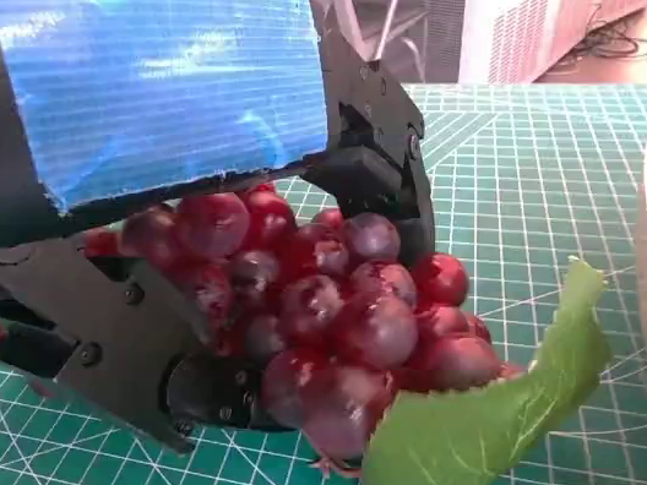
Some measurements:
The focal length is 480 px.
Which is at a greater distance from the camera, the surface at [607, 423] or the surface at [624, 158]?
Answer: surface at [624, 158]
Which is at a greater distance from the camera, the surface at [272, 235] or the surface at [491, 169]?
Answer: surface at [491, 169]
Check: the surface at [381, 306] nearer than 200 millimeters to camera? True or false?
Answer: True
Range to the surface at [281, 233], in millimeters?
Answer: 126
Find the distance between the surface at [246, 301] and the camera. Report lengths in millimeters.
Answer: 121
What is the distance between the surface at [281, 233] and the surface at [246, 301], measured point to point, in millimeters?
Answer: 20
